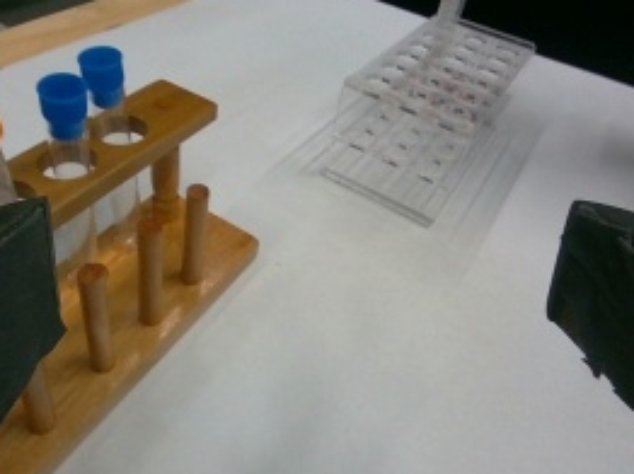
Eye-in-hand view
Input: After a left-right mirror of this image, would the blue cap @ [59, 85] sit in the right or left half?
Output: right
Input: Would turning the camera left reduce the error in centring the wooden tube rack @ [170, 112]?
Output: yes
